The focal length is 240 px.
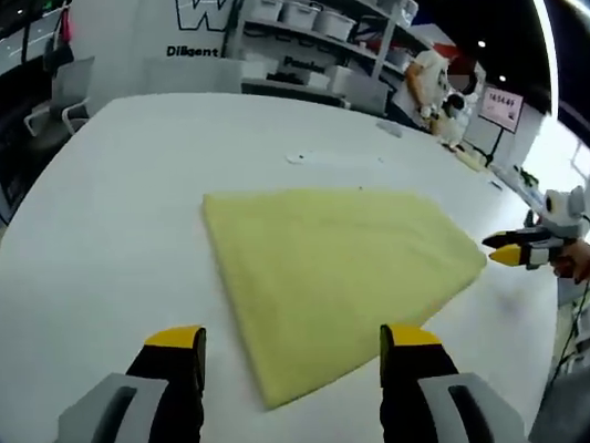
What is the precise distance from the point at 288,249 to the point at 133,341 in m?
0.16

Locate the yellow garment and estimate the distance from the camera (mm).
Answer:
(333,266), 221 mm

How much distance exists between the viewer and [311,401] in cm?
12.3

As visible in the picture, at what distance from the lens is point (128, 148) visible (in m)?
0.32

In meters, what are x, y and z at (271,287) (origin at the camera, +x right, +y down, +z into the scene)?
(-0.019, 0.054, 0.187)

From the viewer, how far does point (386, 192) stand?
390 mm

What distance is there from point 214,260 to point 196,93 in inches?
31.28

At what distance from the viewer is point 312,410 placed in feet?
0.39

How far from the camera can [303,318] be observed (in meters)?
0.17

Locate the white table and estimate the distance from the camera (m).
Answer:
[95, 236], 0.174 m

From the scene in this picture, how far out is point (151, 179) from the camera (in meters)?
0.26

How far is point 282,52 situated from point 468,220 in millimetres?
2591

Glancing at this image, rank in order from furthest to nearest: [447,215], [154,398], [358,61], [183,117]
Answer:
[358,61], [183,117], [447,215], [154,398]

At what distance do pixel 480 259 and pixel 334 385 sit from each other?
0.34 meters

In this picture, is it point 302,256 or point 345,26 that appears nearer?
point 302,256

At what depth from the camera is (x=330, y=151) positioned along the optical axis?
48.7cm

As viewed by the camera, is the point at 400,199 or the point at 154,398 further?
the point at 400,199

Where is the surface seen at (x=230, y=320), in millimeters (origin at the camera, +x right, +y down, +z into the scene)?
(-47, 73, 159)

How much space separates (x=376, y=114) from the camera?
2.35 metres
